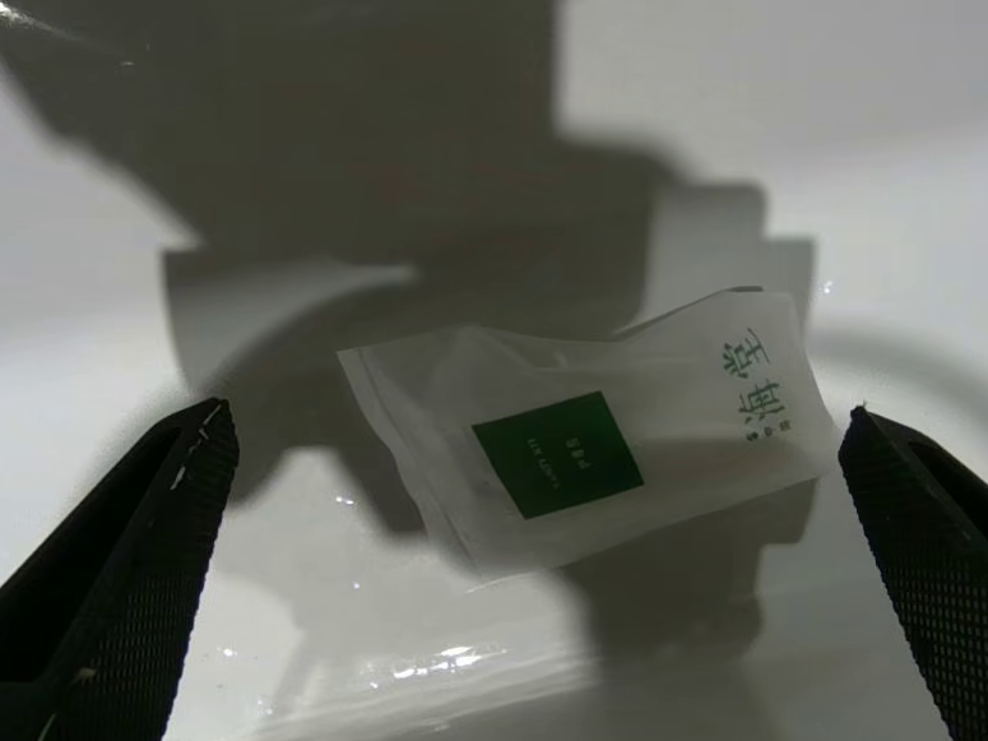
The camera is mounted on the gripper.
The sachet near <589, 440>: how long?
I make the sachet near <589, 440> about 8.9 centimetres.
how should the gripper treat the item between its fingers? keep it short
pinch gently, it's thin and crumples
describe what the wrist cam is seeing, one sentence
A pale, translucent packet with a green square and green lettering lies on a shiny white surface between two black gripper fingers, with dark shadows across the scene.
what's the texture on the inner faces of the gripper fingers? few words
fine grid of small bumps
